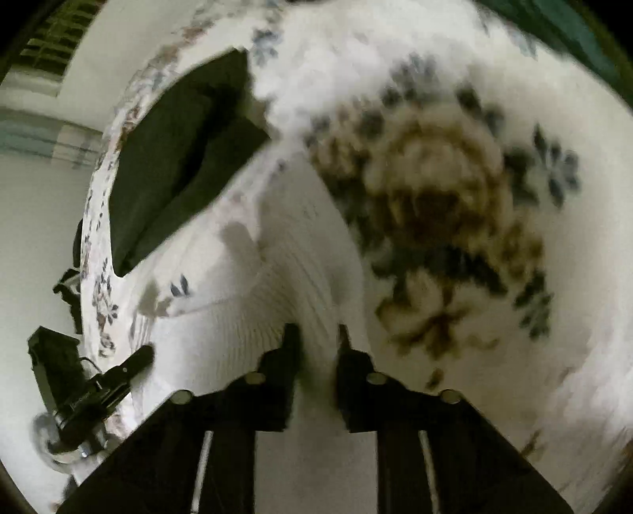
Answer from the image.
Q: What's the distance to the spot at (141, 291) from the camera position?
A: about 313 millimeters
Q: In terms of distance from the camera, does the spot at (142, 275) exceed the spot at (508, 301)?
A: yes
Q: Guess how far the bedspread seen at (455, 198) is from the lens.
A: about 143 millimeters
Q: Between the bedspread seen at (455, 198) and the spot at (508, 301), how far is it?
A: about 81 millimeters
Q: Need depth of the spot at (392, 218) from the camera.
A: about 168 millimeters
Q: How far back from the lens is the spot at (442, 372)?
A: about 144 millimeters
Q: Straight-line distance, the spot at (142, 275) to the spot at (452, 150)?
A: about 425 millimeters
